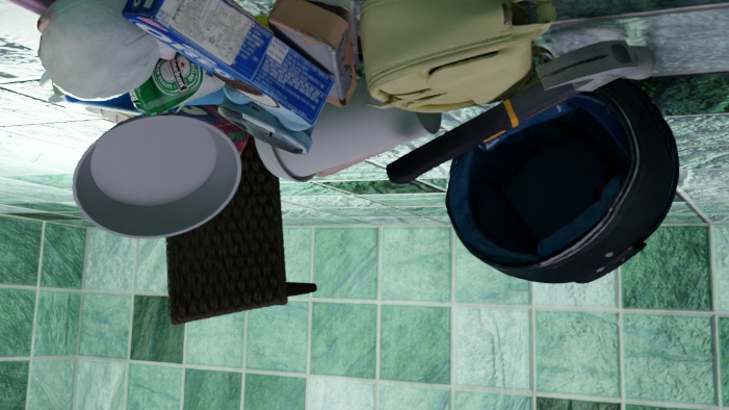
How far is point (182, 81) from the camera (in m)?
0.961
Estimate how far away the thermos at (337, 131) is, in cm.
121.7
